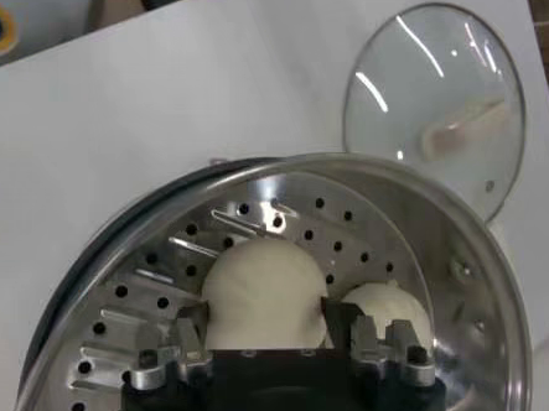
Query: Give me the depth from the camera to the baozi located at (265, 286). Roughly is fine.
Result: Approx. 9 in
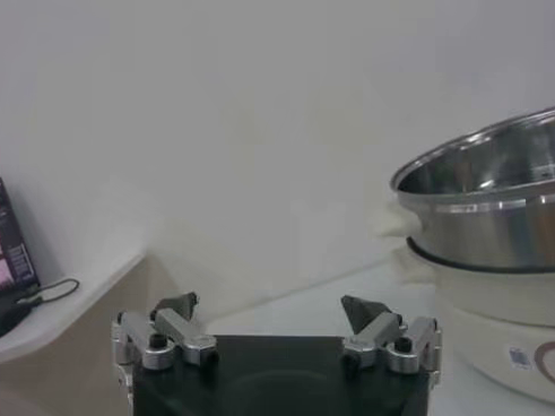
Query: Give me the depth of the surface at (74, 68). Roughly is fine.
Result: Approx. 30 in
